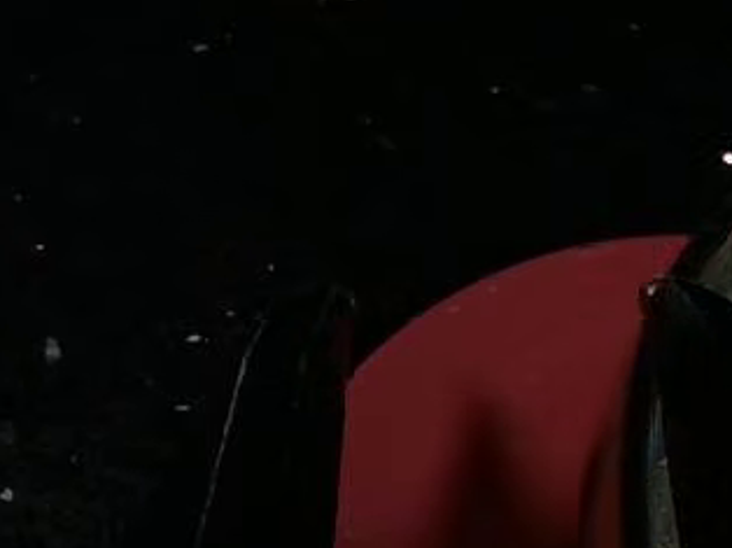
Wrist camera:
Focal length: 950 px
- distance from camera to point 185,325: 227 mm.
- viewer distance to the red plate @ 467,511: 189 mm.
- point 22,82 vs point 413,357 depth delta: 57 mm.
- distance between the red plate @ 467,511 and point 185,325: 81 mm.
